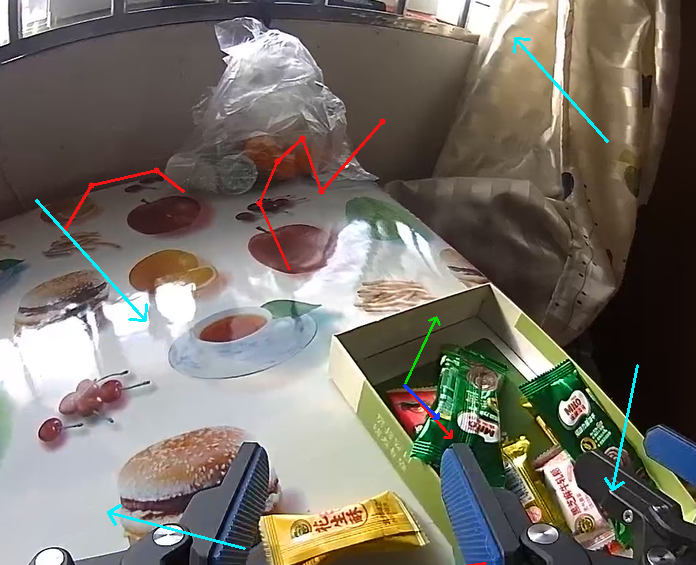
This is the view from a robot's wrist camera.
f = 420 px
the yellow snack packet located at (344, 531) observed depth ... 6.9 in
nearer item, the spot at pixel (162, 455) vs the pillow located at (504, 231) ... the spot at pixel (162, 455)
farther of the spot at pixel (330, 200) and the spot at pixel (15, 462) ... the spot at pixel (330, 200)
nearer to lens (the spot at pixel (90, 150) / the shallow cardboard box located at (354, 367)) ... the shallow cardboard box located at (354, 367)
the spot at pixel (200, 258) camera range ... 14.3 in
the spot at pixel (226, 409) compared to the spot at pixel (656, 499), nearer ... the spot at pixel (656, 499)
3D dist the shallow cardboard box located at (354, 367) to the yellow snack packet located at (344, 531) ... 3.6 in
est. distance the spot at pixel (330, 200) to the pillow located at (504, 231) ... 11.8 in
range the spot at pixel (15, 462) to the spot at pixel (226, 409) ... 5.9 in
